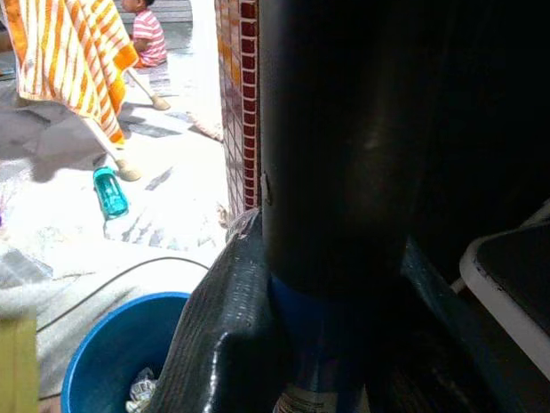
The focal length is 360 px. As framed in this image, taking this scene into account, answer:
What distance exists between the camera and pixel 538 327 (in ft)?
1.569

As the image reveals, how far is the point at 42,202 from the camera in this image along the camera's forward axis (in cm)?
116.8

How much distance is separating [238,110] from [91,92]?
2.798 ft

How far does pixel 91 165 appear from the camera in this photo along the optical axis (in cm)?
130.4

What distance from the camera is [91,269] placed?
0.995m

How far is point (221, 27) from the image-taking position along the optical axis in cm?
51.0

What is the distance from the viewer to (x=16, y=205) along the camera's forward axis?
3.792ft

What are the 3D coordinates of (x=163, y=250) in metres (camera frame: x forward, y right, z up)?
(1.044, -0.317, -0.125)

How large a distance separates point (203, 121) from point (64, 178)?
0.532m

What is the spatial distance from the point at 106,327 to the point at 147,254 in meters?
0.423

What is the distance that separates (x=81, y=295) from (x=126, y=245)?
17.6 cm

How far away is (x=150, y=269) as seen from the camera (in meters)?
1.000

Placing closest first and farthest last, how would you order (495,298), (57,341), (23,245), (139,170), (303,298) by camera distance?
(303,298) < (495,298) < (57,341) < (23,245) < (139,170)

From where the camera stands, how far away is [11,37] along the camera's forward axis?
1004 mm

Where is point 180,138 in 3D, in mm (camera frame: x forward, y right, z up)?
(1431, -367, 267)

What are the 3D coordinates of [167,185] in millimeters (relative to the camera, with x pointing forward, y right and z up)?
(1236, -361, 71)

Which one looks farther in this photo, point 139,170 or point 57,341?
point 139,170

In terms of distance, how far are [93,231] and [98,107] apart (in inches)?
16.17

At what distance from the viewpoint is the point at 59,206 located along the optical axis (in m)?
1.157

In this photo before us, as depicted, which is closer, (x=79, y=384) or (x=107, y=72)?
(x=79, y=384)

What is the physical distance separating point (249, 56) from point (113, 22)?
3.195 feet

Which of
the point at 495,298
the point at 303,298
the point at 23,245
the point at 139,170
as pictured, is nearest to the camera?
the point at 303,298

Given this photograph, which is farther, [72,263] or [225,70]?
[72,263]
